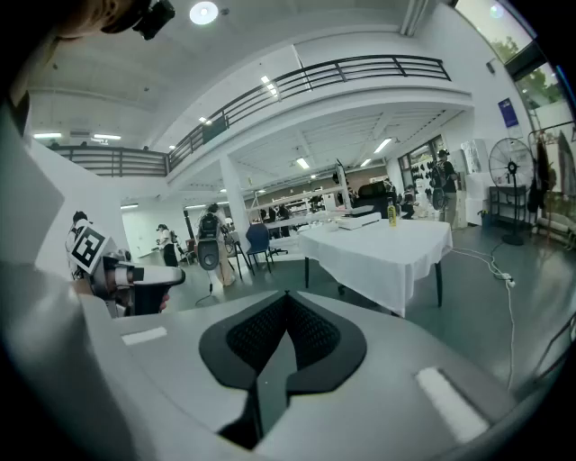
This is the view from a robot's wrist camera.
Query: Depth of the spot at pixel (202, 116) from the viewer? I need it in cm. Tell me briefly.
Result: Relative to the camera, the spot at pixel (202, 116) sits at a depth of 255 cm.
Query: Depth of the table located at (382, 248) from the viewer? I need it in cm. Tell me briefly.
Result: Relative to the camera, the table located at (382, 248) sits at a depth of 57 cm.
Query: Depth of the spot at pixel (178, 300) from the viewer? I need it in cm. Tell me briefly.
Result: Relative to the camera, the spot at pixel (178, 300) sits at a depth of 177 cm.
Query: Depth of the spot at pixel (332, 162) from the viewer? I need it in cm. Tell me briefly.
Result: Relative to the camera, the spot at pixel (332, 162) sits at a depth of 205 cm.
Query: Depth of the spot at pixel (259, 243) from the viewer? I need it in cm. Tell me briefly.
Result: Relative to the camera, the spot at pixel (259, 243) sits at a depth of 246 cm.
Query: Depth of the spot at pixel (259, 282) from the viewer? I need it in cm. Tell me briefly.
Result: Relative to the camera, the spot at pixel (259, 282) sits at a depth of 197 cm.
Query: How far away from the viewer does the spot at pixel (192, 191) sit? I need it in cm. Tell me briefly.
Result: The depth of the spot at pixel (192, 191) is 413 cm.
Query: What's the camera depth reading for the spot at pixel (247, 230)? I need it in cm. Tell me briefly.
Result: From where the picture was taken, the spot at pixel (247, 230) is about 268 cm away.
